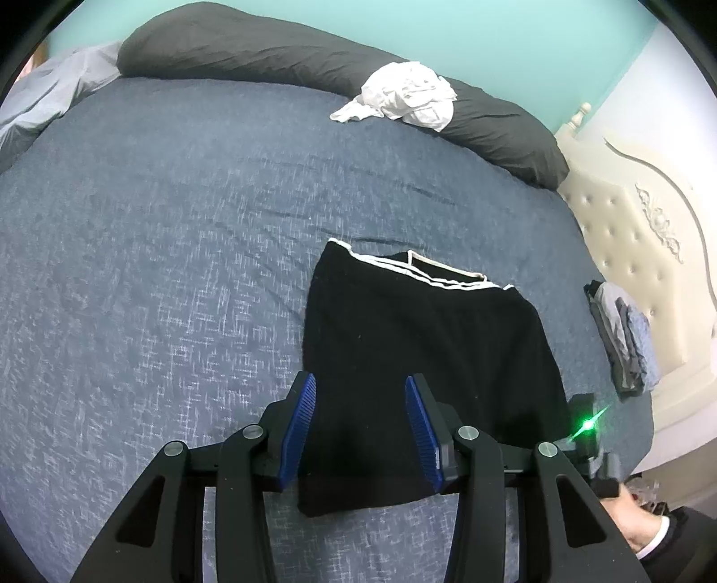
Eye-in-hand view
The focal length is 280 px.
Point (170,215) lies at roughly 11.1 inches from the camera.
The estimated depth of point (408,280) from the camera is 14.2 inches.
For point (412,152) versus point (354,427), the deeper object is point (412,152).
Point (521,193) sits 33.9 inches from the camera.
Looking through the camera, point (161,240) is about 10.3 inches away.
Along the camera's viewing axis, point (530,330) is 16.5 inches out.
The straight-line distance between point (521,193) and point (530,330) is 28.5 inches.
